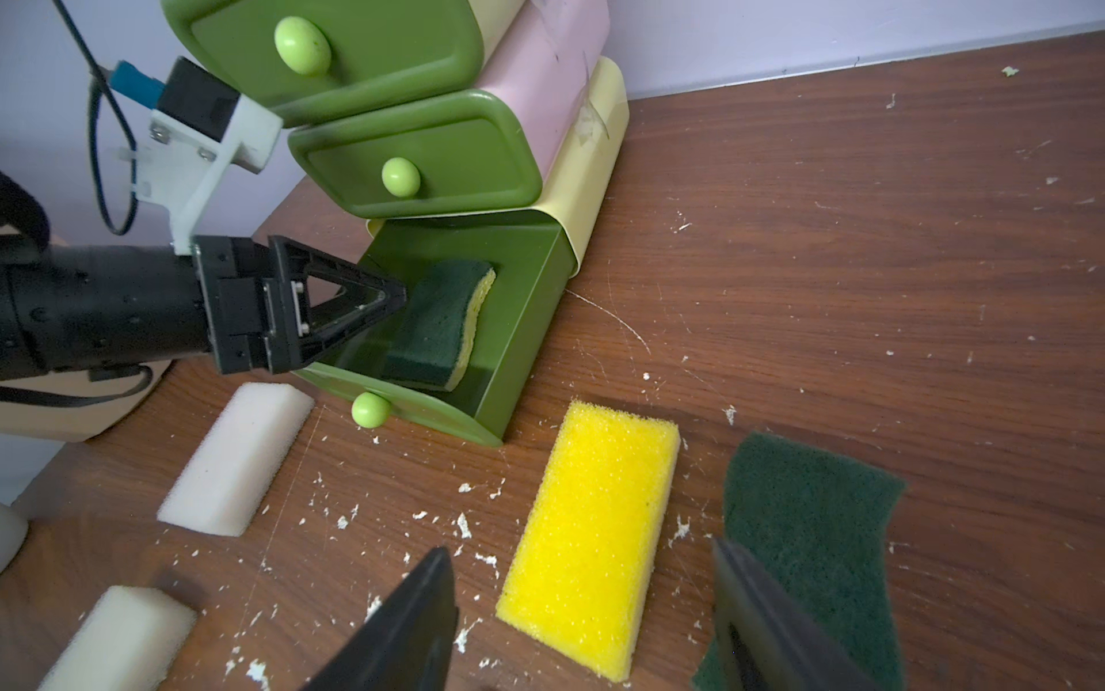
[INFO] breadth of the yellow sponge: 3 inches
[INFO] the yellow sponge depth estimate: 8 inches
